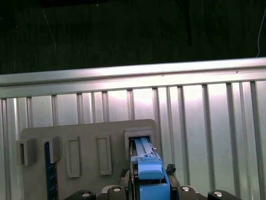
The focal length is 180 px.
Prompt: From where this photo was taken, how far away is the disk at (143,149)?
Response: 18.4 centimetres

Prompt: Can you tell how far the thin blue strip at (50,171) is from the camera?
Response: 24.6 centimetres

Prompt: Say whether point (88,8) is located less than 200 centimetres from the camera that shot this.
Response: Yes

